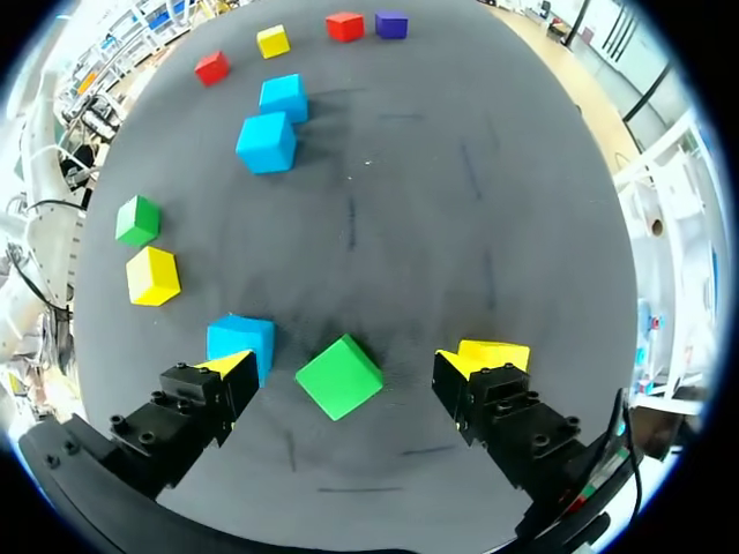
**Measure the straight-line distance from the green cube at pixel (340, 376) to the blue cube at pixel (240, 343). Measure in millimetres. Leave out the unit.**
52

**Tell me the distance from the viewpoint to the green cube at pixel (340, 376). Measure in millimetres. Leave out the unit.**
102

**camera to the blue cube at pixel (240, 343) distance pls
Measure in millimetres. Leave out the unit.**
109

**Is the point at (479, 112) less than 110 mm away from where the picture was taken? Yes or no?**
No

**Which one is closer to the lens, the point at (290, 431) or the point at (149, 195), in this image?**
point at (290, 431)

**i need the depth for the point at (267, 165)
Measure in millimetres. Leave out the unit.**
145

**Check the photo: how much farther is the point at (540, 227) than the point at (386, 476)? Measure in millimetres. Leave out the unit.**
21

**Between the point at (386, 476) and the point at (428, 77), how far is it? Measure in millimetres. Leave out the unit.**
319

